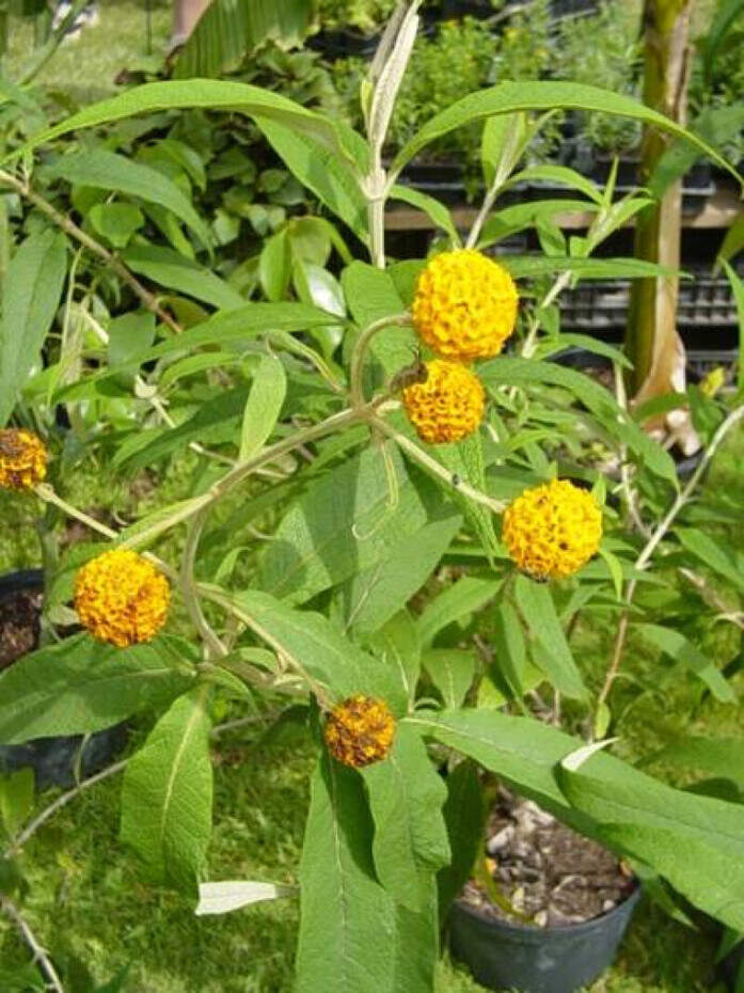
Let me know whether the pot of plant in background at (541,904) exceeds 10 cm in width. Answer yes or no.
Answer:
yes
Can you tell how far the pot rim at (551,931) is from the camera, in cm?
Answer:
183.0
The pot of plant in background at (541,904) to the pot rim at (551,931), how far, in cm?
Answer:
6.9
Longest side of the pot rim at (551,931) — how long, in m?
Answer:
0.173
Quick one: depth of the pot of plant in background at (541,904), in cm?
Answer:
189.9
